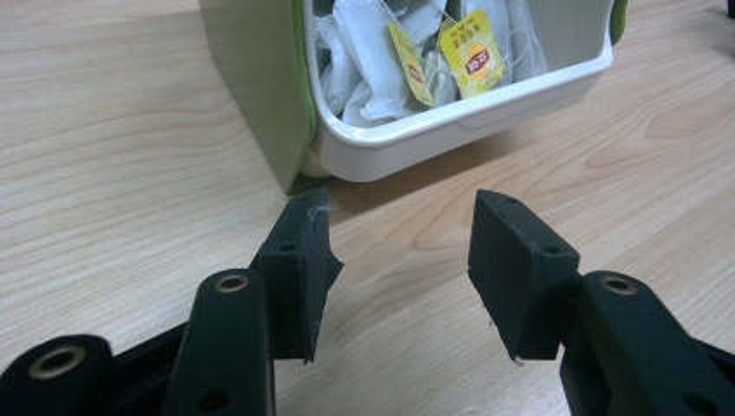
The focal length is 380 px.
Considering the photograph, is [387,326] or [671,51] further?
[671,51]

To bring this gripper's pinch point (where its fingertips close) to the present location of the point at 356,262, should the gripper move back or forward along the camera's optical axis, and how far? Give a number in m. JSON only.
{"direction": "forward", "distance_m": 0.042}

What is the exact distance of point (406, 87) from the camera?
13.7 centimetres

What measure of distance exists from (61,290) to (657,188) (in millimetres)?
279

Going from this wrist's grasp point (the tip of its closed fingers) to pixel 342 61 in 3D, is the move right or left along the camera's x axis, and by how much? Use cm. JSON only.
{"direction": "left", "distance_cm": 1.9}

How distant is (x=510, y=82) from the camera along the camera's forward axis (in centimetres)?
18.0

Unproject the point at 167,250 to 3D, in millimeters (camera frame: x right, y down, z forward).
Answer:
(-79, 17, 149)

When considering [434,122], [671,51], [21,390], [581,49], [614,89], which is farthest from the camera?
[671,51]

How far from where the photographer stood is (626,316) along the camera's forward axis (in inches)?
2.38

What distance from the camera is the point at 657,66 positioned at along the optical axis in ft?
0.92

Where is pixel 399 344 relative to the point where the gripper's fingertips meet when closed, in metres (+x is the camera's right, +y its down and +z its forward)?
(0.002, 0.043, 0.024)

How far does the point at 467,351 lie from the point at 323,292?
0.237ft

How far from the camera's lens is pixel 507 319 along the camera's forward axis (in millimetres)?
84

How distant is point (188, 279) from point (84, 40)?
181mm

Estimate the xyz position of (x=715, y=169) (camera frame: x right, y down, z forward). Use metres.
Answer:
(0.203, -0.022, 0.216)

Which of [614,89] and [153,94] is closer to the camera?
[153,94]

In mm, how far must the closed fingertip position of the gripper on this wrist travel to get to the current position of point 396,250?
49

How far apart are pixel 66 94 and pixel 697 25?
48.4 cm

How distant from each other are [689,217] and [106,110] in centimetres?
30.4

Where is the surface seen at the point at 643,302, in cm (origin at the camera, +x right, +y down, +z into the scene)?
(4.8, 1.6, 6.4)

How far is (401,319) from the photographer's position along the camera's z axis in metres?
0.14

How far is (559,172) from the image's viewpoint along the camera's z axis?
0.655 ft

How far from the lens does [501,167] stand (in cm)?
19.7

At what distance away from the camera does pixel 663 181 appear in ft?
0.67

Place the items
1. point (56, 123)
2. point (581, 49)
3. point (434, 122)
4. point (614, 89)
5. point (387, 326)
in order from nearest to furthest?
point (434, 122) → point (387, 326) → point (581, 49) → point (56, 123) → point (614, 89)

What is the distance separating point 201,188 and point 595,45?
180 mm
